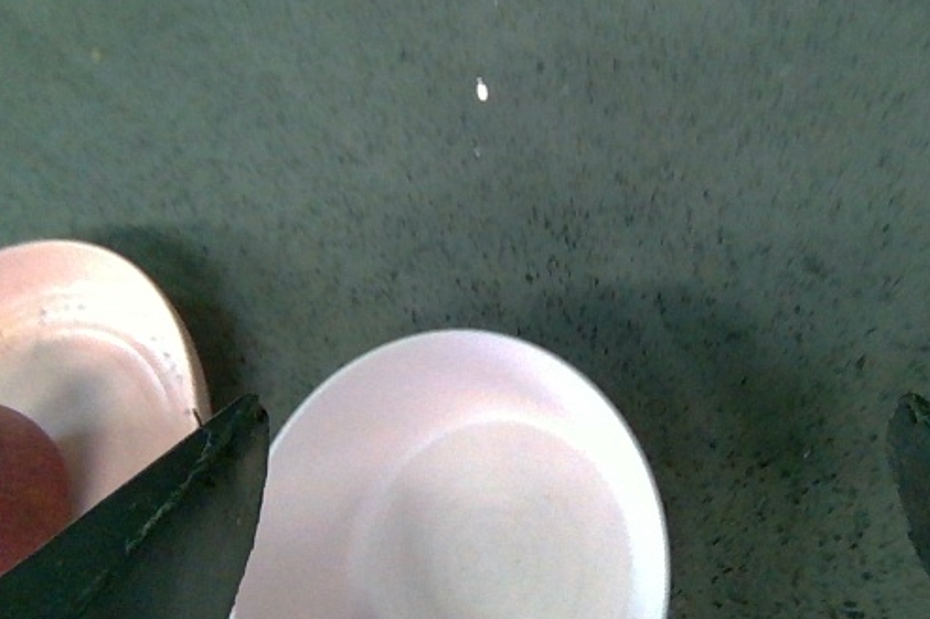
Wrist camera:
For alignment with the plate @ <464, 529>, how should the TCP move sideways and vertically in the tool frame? left: 2.4 cm, then down: 11.8 cm
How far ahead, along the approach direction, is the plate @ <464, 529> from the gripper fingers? 7.8 cm
